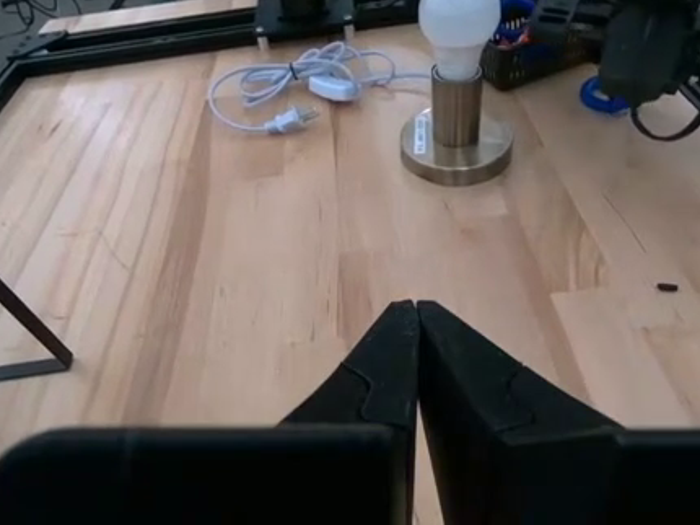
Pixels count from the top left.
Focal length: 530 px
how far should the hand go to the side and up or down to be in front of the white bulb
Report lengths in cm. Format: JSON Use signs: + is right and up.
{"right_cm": 5.2, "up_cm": 8.2}

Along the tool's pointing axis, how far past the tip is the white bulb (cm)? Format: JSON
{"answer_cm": 30.5}

